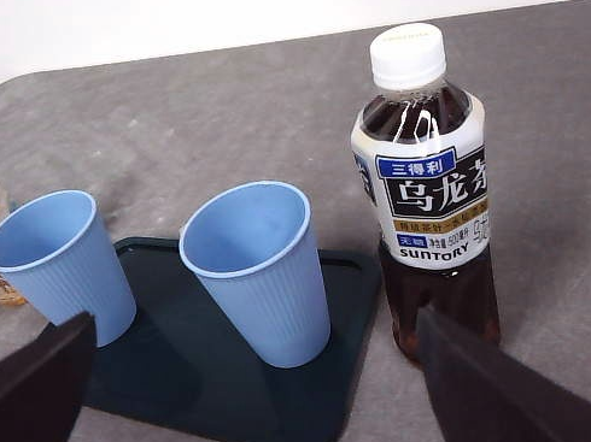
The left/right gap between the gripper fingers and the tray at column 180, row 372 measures 5.4 cm left.
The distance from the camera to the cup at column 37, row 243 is 42.4 cm.
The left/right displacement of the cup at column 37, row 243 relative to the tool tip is 17.0 cm left.
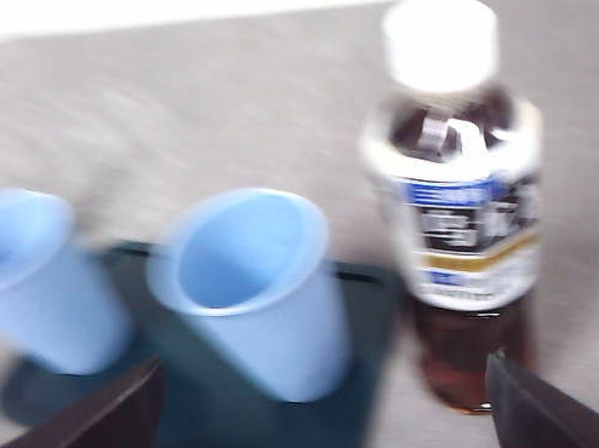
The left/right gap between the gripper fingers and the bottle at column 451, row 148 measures 4.1 cm right.
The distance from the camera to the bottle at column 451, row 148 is 18.1 cm.
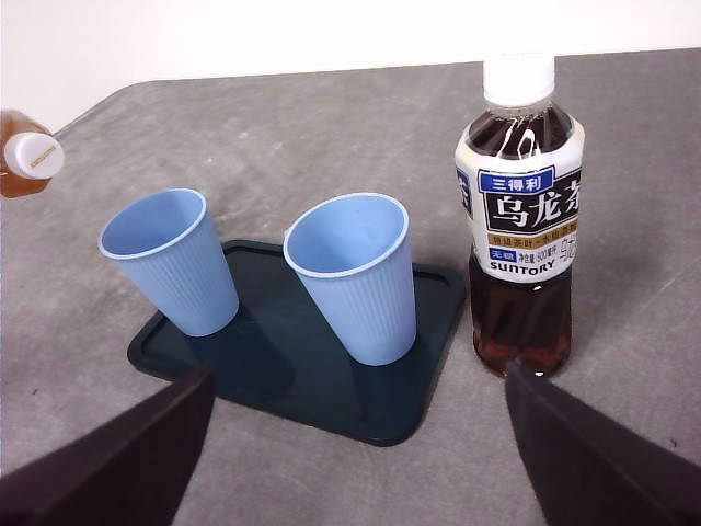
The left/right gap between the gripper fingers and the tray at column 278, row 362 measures 6.4 cm left.
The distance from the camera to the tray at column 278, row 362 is 38.8 cm.
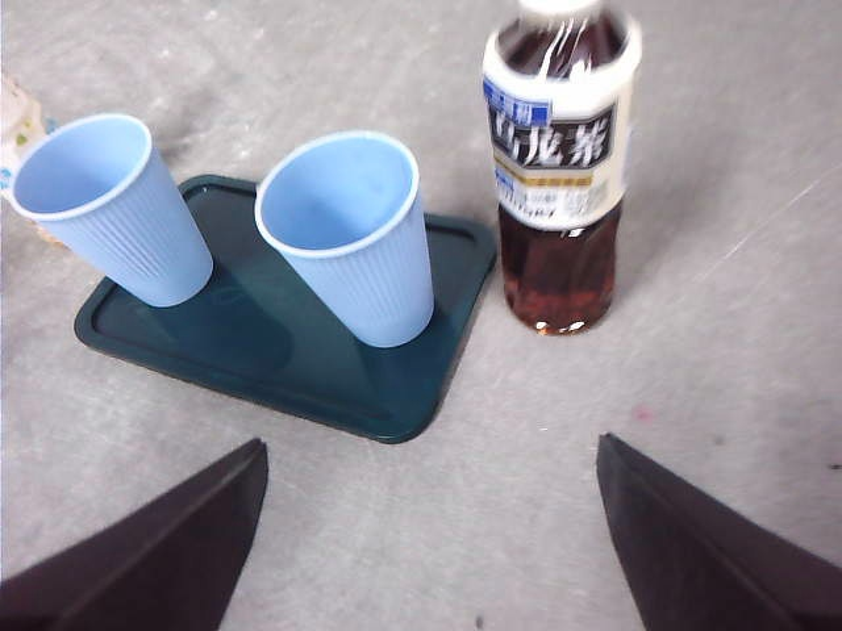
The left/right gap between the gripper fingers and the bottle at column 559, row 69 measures 4.3 cm right.
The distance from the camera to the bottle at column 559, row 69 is 20.2 cm.
